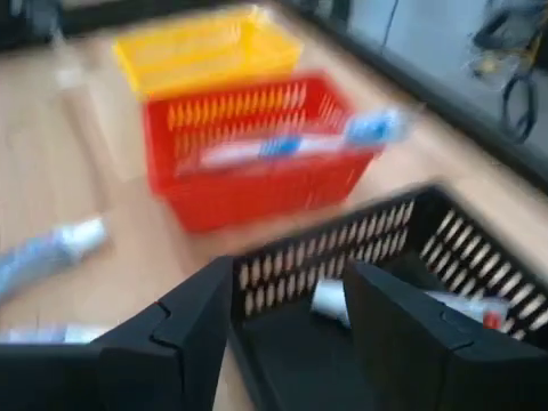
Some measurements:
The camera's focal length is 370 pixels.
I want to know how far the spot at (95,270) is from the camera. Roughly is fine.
around 10 inches
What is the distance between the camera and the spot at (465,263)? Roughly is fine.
around 9 inches
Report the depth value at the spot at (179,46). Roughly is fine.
around 15 inches
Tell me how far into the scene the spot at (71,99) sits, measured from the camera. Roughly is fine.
around 15 inches
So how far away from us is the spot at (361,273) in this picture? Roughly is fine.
around 4 inches
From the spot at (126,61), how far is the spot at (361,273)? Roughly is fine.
around 12 inches
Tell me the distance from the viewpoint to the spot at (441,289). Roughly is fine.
around 9 inches
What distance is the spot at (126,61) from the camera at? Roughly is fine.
around 13 inches
